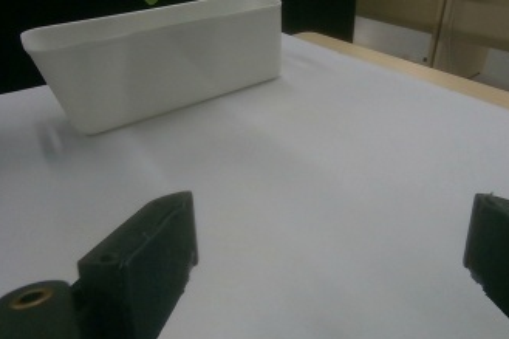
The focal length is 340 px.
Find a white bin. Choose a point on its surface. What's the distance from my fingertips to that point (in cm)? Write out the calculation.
Where the fingertips would meet: pixel (326, 205), depth: about 11.2 cm
White bin: pixel (130, 65), depth: about 34.8 cm
Ahead = object depth - fingertip depth = 34.8 - 11.2 = 23.6 cm
Right of the fingertips: about -18.5 cm
Down from the fingertips: about -13.1 cm
Total distance = sqrt(ahead^2 + right^2 + down^2) = sqrt(23.6^2 + (-18.5)^2 + (-13.1)^2) = 32.7 cm
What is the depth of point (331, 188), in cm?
28.9
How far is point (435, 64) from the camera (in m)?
1.796
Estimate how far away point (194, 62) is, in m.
0.385
